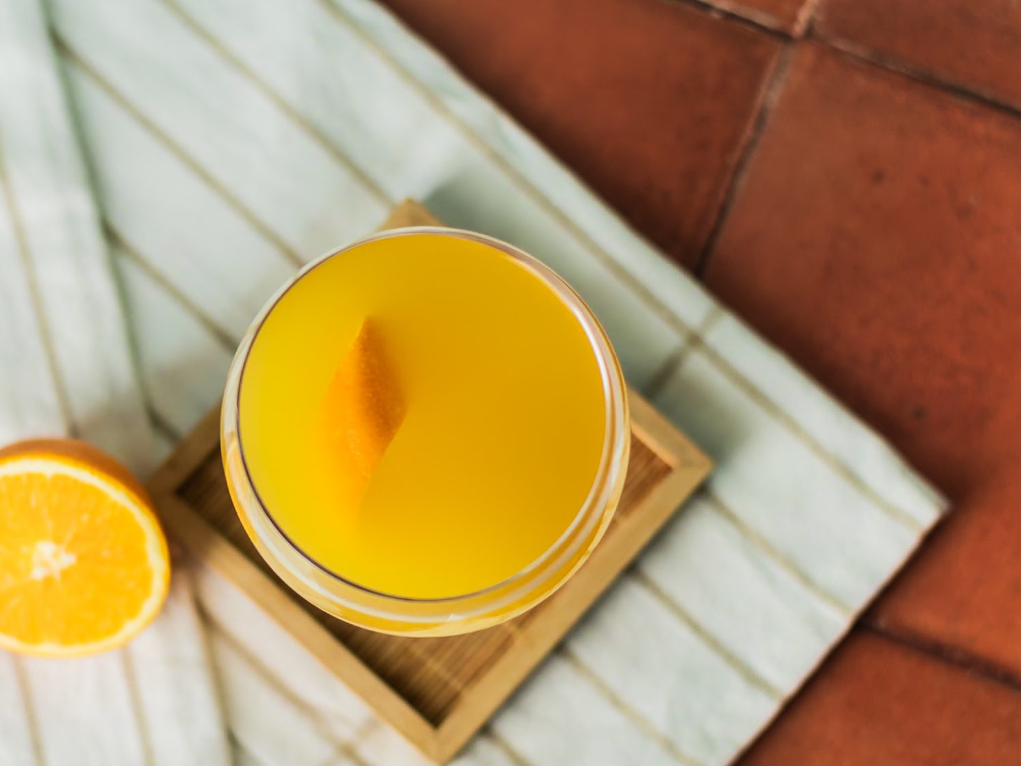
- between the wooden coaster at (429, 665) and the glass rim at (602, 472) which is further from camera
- The wooden coaster
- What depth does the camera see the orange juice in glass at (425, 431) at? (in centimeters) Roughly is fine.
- 34 cm
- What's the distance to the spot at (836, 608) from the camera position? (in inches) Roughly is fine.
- 17 in
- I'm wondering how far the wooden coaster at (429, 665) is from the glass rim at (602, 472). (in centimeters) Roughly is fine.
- 9 cm
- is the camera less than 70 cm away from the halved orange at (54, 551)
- Yes
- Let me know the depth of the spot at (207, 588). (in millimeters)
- 424 mm
